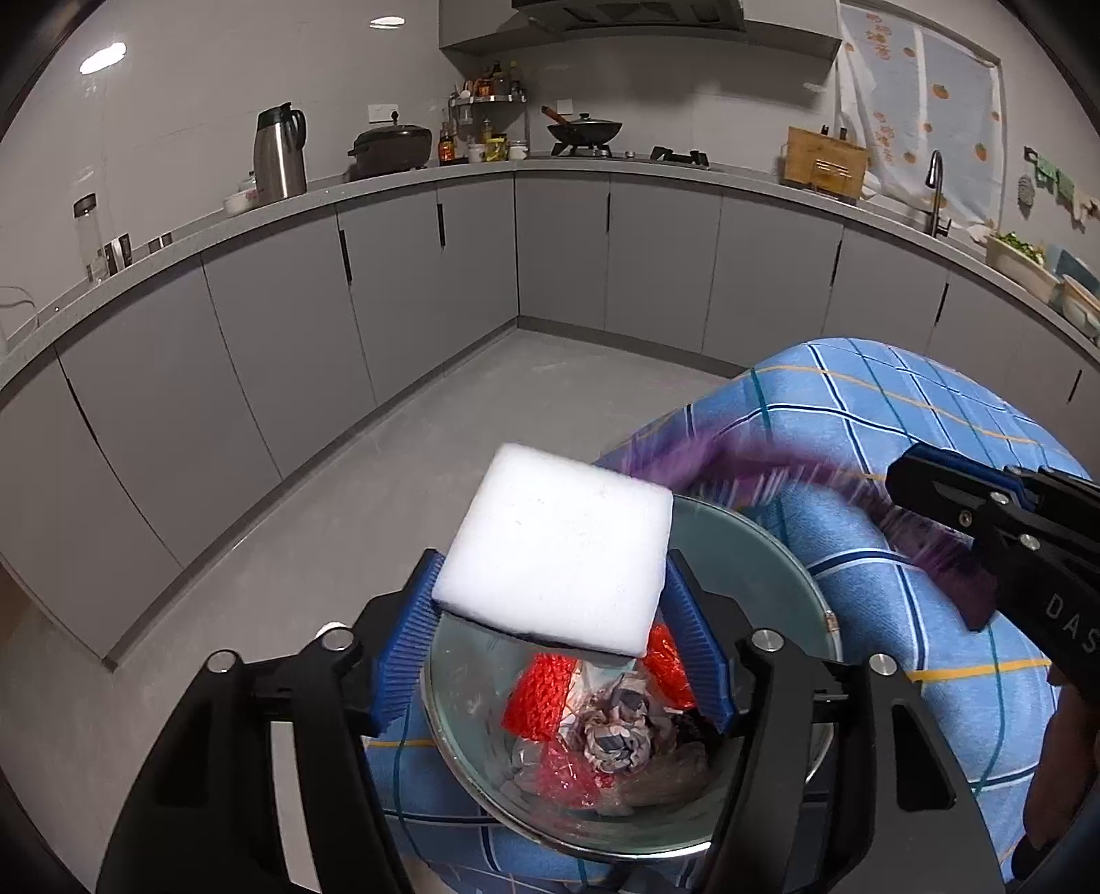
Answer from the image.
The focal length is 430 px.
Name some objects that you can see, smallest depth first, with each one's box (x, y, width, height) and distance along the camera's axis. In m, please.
- glass bowl: [421, 496, 421, 365], 0.230 m
- crumpled paper: [577, 675, 75, 99], 0.235 m
- red mesh net: [502, 653, 76, 89], 0.235 m
- stainless steel thermos: [253, 102, 53, 103], 0.634 m
- dark cooking pot: [348, 112, 84, 67], 1.127 m
- wooden cutting board: [784, 127, 84, 72], 1.157 m
- dark cooking pot: [542, 107, 80, 39], 1.347 m
- glass bottle: [438, 117, 17, 47], 1.631 m

